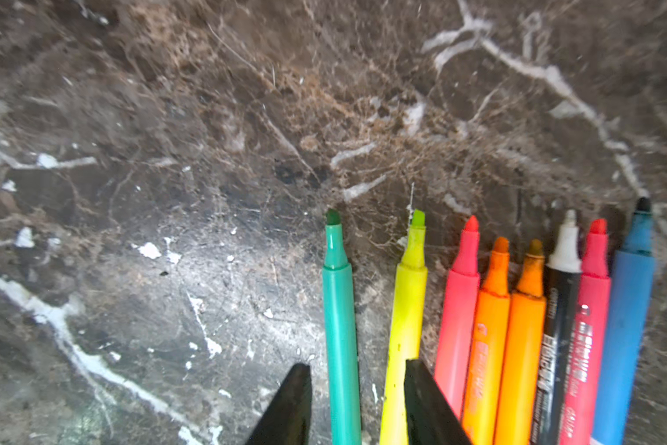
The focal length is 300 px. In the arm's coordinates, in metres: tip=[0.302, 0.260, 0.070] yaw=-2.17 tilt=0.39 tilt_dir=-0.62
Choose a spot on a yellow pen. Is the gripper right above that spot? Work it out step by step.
Yellow pen: pixel (405, 327)
Spot straight below the gripper: (357, 312)
Error right in the image ≈ 0.023 m
Error up in the image ≈ -0.006 m
Image right, in the arm's axes = (cos(yaw), sin(yaw)) = (cos(-2.17), sin(-2.17)) = (-0.564, -0.826)
Image up, in the arm's axes = (-sin(yaw), cos(yaw)) = (0.826, -0.564)
Move = error right · image right + error up · image up = 0.023 · (-0.564, -0.826) + (-0.006) · (0.826, -0.564) = (-0.018, -0.016) m
Goal = tip + move = (0.302, 0.260) + (-0.018, -0.016) = (0.284, 0.244) m
Length of the move = √((-0.018)² + (-0.016)²) = 0.024 m
Lined up (within 0.02 m)? 0.024 ≥ 0.02, so no
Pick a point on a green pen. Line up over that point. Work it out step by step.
Green pen: pixel (341, 336)
Spot straight below the gripper: (357, 312)
Error right in the image ≈ -0.008 m
Error up in the image ≈ -0.009 m
Image right, in the arm's axes = (cos(yaw), sin(yaw)) = (cos(-2.17), sin(-2.17)) = (-0.564, -0.826)
Image up, in the arm's axes = (-sin(yaw), cos(yaw)) = (0.826, -0.564)
Move = error right · image right + error up · image up = -0.008 · (-0.564, -0.826) + (-0.009) · (0.826, -0.564) = (-0.003, 0.012) m
Goal = tip + move = (0.302, 0.260) + (-0.003, 0.012) = (0.299, 0.272) m
Length of the move = √((-0.003)² + 0.012²) = 0.012 m
Lined up to begin with (within 0.02 m)? 0.012 < 0.02, so yes
